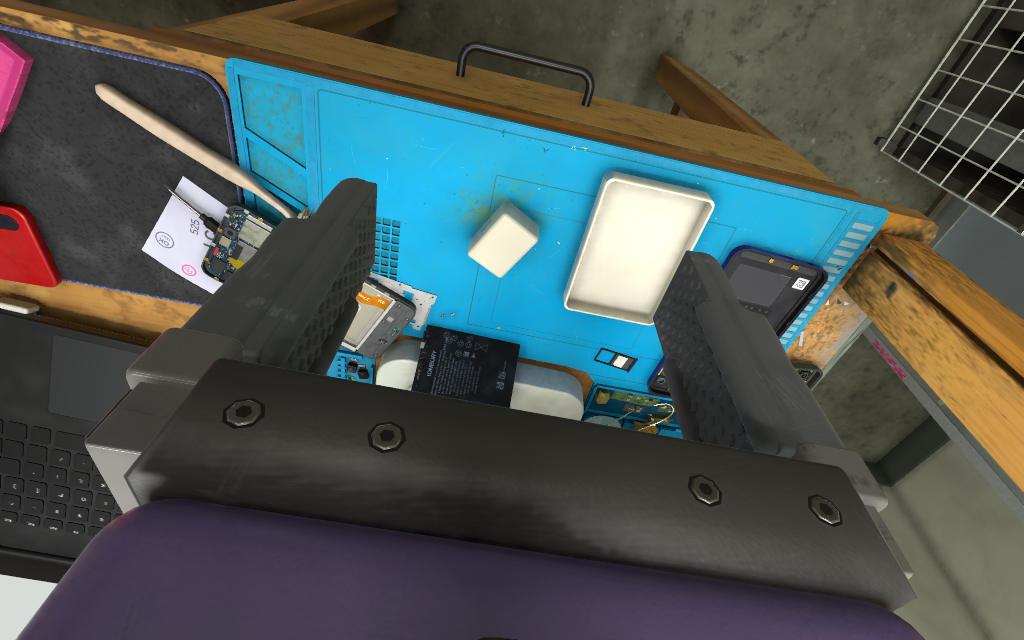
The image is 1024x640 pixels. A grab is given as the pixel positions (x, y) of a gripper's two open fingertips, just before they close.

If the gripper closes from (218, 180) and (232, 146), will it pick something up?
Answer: Yes

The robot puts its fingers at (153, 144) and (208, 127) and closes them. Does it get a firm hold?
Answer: No

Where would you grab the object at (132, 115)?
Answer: [[197, 169], [212, 132]]

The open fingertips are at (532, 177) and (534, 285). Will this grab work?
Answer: No

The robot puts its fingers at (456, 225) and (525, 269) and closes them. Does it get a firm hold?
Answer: Yes

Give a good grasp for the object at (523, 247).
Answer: [[474, 211], [531, 255]]

